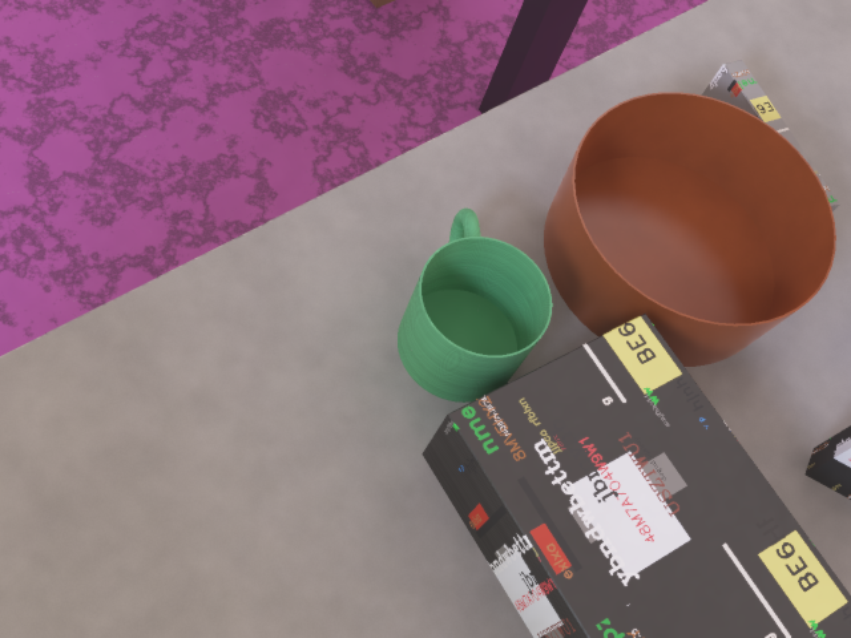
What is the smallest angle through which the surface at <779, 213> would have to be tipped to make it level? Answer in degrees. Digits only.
87
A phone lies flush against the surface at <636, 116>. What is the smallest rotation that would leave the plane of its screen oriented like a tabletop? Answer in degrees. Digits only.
87
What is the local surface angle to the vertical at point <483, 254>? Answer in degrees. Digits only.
0
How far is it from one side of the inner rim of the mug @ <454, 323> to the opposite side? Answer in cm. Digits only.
7.6
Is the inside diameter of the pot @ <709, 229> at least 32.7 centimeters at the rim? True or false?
false
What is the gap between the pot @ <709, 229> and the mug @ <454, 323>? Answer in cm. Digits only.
3.9
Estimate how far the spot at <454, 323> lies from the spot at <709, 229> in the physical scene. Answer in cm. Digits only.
20.6
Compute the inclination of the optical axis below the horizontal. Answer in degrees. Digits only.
60
